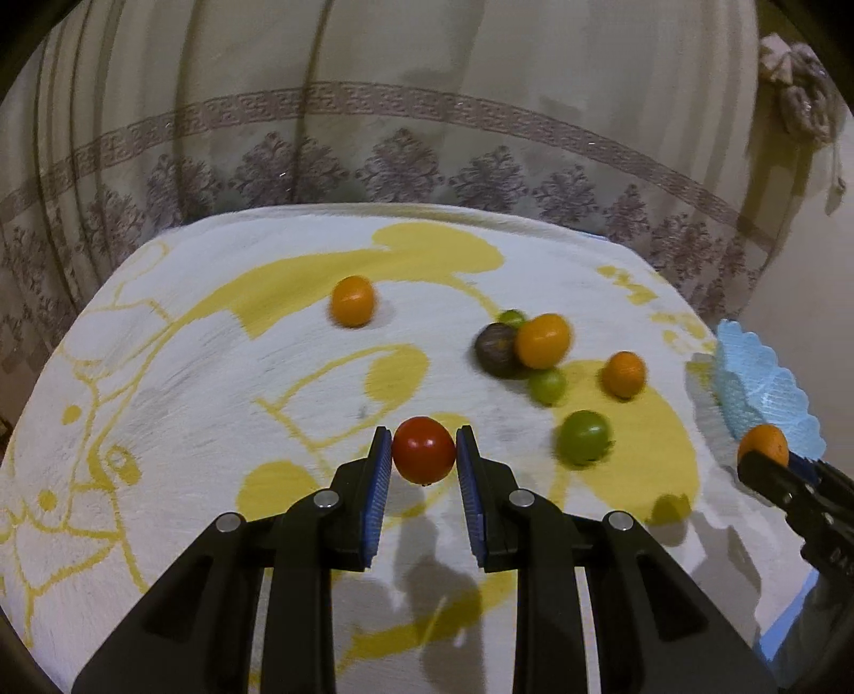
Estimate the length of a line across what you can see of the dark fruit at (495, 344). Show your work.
Real span ≈ 4.1 cm
Edges: (491, 323), (503, 378)
Span in pixels = √((503 - 491)² + (378 - 323)²) = 56 px
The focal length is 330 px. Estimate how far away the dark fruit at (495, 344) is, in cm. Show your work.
Depth = focal length · real span / span in pixels = 330 · 4.1 / 56 = 24.2 cm
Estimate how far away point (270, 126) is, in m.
0.358
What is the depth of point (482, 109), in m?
0.386
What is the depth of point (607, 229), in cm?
56.8
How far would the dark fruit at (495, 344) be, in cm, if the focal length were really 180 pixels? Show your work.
Depth = focal length · real span / span in pixels = 180 · 4.1 / 56 = 13.2 cm
